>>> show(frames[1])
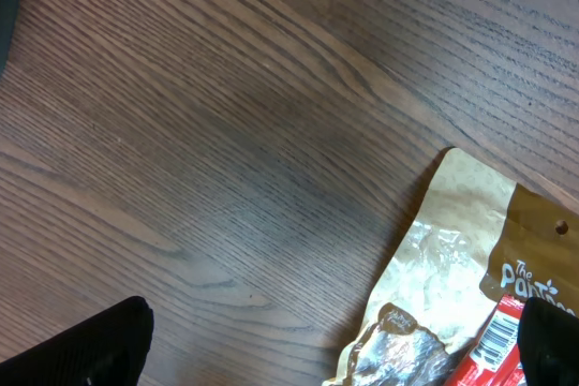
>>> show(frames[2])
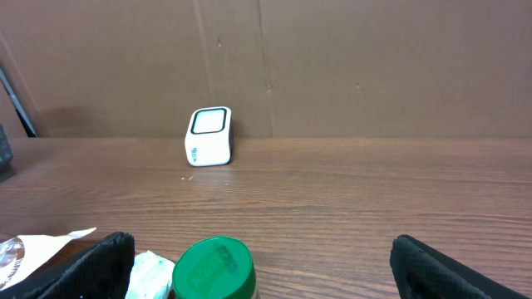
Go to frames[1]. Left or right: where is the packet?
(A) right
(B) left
A
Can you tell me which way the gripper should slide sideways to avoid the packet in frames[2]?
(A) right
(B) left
A
